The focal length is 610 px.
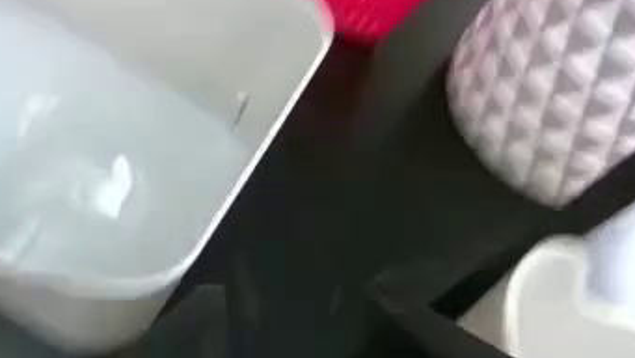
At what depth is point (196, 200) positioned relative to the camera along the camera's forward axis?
25.5 centimetres

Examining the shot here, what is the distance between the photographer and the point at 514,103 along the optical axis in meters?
0.297

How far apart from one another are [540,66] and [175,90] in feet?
0.534

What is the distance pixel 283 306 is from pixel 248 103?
95 millimetres

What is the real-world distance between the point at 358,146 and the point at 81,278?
0.147 metres

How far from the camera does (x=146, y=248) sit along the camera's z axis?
0.770ft

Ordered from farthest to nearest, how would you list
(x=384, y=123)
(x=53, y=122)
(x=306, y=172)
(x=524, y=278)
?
(x=384, y=123)
(x=306, y=172)
(x=53, y=122)
(x=524, y=278)

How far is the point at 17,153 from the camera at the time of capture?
23.7cm

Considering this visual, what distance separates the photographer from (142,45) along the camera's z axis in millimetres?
281

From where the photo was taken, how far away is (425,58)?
0.357 meters

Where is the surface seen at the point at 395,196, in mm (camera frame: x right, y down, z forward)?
(36, 9, 294)

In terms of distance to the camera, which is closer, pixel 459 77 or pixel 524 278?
pixel 524 278

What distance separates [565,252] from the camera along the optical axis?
0.449ft

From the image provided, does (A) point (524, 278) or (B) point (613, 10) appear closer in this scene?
(A) point (524, 278)

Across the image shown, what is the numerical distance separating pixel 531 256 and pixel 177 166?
0.539 feet

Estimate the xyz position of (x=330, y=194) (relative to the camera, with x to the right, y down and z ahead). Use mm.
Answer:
(5, 8, 281)

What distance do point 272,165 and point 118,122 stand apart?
0.235 feet

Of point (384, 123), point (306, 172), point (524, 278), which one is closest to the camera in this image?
point (524, 278)

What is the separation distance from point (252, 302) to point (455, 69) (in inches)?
6.91

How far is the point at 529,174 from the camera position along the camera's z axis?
0.313 m

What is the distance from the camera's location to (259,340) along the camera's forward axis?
0.759 feet

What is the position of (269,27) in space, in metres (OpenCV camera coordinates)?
(-0.021, -0.063, 0.257)

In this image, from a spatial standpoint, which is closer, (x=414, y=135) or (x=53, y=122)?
(x=53, y=122)
